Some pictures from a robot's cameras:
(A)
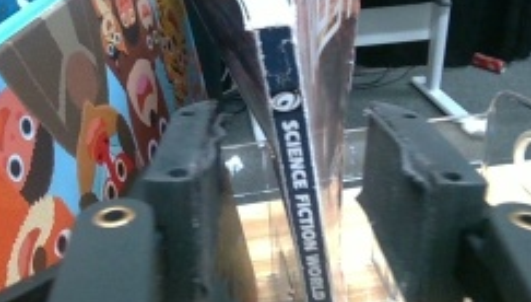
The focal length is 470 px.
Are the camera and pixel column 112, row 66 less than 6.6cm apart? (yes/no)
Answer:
No
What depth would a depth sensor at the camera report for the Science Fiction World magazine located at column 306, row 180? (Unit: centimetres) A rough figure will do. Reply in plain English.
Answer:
From where the picture was taken, the Science Fiction World magazine located at column 306, row 180 is about 10cm away.
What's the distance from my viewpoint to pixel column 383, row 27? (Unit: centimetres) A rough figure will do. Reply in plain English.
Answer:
Pixel column 383, row 27 lies at roughly 186cm from the camera.
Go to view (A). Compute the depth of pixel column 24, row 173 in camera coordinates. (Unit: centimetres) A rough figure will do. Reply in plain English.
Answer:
Looking through the camera, pixel column 24, row 173 is about 10cm away.
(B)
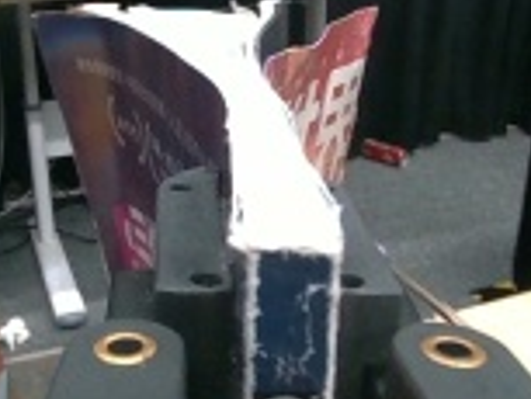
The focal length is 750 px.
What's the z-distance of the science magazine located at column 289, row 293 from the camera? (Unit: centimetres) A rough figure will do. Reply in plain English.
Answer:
The depth of the science magazine located at column 289, row 293 is 7cm.
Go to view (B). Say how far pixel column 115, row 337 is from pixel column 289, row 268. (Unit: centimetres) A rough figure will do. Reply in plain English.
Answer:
The distance from pixel column 115, row 337 to pixel column 289, row 268 is 2cm.
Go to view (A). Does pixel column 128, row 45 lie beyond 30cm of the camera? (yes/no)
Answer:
No
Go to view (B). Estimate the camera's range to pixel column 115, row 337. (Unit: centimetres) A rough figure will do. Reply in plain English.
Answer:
In camera coordinates, pixel column 115, row 337 has a depth of 7cm.
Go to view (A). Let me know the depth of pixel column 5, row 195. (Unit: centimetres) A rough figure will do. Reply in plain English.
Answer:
The scene depth at pixel column 5, row 195 is 9cm.
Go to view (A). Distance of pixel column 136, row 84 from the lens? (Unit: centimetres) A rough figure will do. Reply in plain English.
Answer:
The distance between the lens and pixel column 136, row 84 is 17cm.
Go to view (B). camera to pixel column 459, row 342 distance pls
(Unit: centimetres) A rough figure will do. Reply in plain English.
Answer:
The distance between the lens and pixel column 459, row 342 is 8cm.
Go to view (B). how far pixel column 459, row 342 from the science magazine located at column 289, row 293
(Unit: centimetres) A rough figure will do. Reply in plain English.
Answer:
The 3D distance between pixel column 459, row 342 and the science magazine located at column 289, row 293 comes to 2cm.
